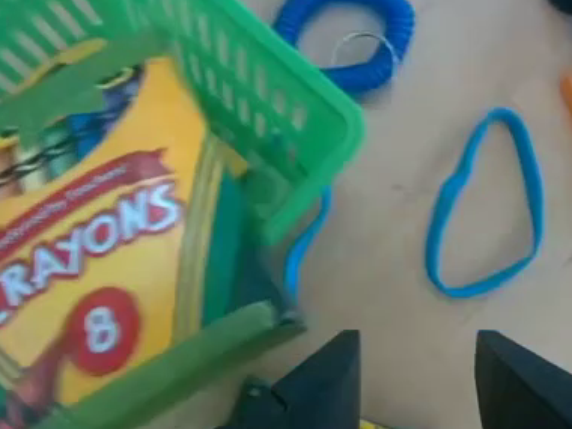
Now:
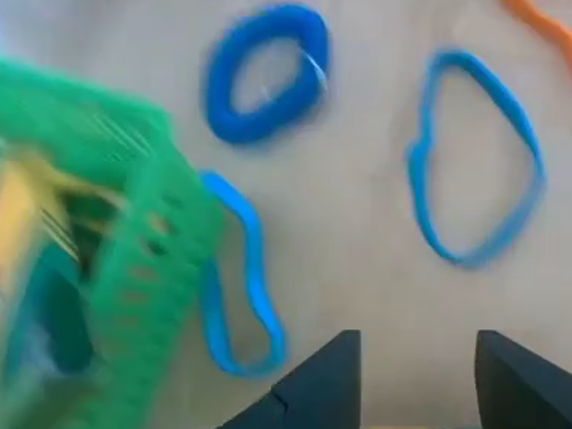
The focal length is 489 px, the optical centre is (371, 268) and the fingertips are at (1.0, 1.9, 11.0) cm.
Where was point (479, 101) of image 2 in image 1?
[510, 165]
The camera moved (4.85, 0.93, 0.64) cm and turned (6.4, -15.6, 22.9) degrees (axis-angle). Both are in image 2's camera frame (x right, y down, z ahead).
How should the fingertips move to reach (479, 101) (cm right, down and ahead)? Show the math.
Match in image 1: (510, 165)
Lens distortion: small
With the camera's turn undone = (510, 165) rotated by (-6.4, 15.6, -22.9) degrees = (613, 134)
Shift in x = 613 − 479 = 134 px
Pixels from centre = 613 − 371 = 242 px
Depth = (focal length × move right − pixels from centre × move ahead) / shift = (489 × 4.85 − 242 × 0.64) / 134 = (2371.65 − 154.88) / 134 = 2216.77 / 134 = 16.5 cm
Right of the camera = (x − centre x) × depth / focal length = (479 − 371) × 16.5 / 489 = 3.6 cm
Down from the camera = (y − centre y) × depth / focal length = (101 − 268) × 16.5 / 489 = -5.6 cm
Offset = (right, down, depth) − fingertips = (3.6, -5.6, 16.5) − (1.0, 1.9, 11.0) = (2.6, -7.5, 5.5) cm
Is that point where the fingertips would close? no
